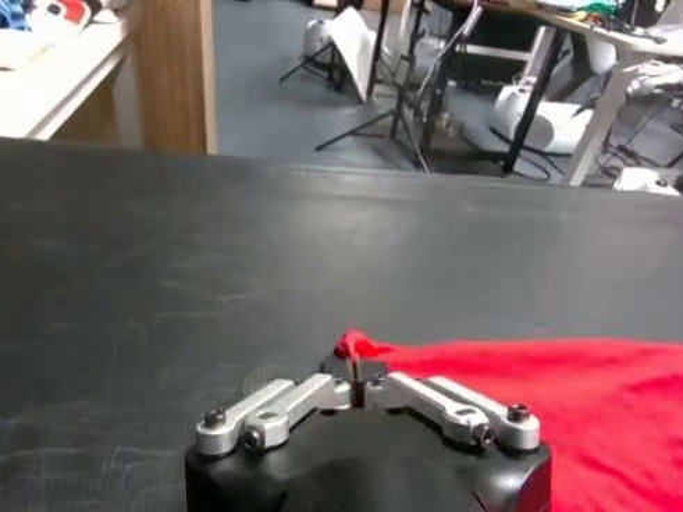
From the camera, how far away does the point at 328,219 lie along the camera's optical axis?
0.327 meters

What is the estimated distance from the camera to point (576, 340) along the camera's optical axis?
270 mm

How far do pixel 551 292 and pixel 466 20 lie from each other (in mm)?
1854

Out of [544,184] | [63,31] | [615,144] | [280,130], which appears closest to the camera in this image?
[544,184]

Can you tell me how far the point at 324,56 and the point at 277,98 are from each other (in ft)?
2.763

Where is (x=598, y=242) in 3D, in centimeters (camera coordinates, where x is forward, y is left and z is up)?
(36.1, -20.3, 1.0)

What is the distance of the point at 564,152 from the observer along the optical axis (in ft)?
8.810

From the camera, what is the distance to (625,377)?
0.238m

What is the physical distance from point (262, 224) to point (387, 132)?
2362 millimetres

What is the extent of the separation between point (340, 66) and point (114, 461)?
10.796 ft

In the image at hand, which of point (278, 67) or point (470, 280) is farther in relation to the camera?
point (278, 67)

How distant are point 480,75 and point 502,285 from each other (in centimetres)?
369.5

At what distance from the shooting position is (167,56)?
0.798 metres

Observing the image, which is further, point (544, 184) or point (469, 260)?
point (544, 184)

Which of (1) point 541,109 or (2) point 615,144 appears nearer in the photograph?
(1) point 541,109

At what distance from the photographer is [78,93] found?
0.539m

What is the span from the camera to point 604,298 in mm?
305

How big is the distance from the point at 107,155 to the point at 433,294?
268 millimetres

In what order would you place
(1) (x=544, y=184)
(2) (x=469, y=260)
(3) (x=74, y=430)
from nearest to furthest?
(3) (x=74, y=430)
(2) (x=469, y=260)
(1) (x=544, y=184)

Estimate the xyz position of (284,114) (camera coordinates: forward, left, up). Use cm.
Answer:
(261.0, 32.7, 80.6)

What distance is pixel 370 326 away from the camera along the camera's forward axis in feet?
0.828

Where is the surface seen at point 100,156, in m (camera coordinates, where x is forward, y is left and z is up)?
(0.349, 0.186, 0.077)

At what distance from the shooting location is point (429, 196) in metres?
0.376
